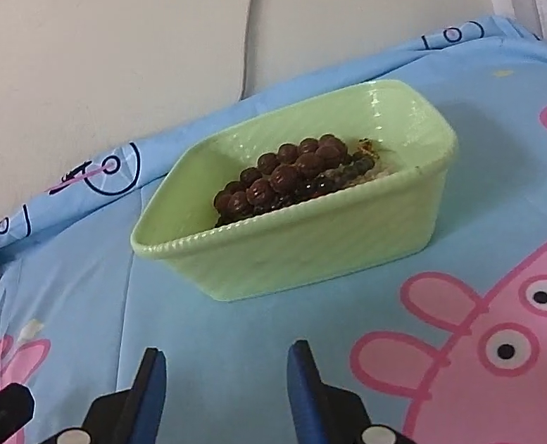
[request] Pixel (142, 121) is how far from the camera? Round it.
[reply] Approx. 47 centimetres
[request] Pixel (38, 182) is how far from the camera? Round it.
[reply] Approx. 47 centimetres
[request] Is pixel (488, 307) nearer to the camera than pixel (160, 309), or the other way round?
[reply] Pixel (488, 307)
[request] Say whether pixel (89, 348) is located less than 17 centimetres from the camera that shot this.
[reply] No
